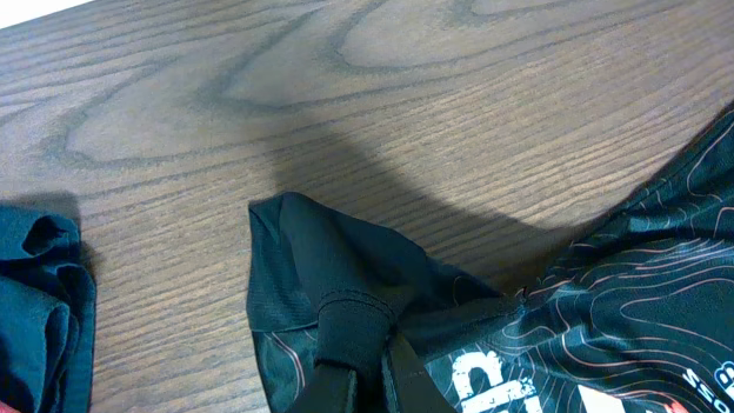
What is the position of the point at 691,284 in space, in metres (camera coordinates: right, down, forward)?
(0.221, 0.053, 0.256)

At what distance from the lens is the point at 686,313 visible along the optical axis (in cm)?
24.8

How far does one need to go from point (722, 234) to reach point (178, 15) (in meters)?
0.425

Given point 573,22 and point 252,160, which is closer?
point 252,160

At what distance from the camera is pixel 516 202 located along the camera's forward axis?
275mm

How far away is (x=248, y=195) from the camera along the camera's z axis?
265 mm

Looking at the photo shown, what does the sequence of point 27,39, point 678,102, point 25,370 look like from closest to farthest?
point 25,370
point 27,39
point 678,102

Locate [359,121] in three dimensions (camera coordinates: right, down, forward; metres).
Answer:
(-0.006, -0.061, 0.277)

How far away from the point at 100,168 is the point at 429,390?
11.20 inches

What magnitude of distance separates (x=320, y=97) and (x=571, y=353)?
24.4 centimetres

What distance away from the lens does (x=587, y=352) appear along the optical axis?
0.245m

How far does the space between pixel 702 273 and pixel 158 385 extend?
372 millimetres

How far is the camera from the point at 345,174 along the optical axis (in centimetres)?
27.1

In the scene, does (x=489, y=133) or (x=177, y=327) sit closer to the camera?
(x=177, y=327)

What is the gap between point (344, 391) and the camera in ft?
0.201

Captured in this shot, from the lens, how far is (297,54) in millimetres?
282

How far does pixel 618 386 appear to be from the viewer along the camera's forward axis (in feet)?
0.781

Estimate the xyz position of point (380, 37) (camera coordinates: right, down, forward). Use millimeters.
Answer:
(10, -128, 287)

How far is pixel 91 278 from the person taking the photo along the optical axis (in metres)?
0.250

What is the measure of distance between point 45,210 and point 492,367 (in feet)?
1.039

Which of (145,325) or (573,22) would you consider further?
(573,22)

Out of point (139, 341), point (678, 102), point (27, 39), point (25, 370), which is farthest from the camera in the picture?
point (678, 102)

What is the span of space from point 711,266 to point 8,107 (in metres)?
0.499
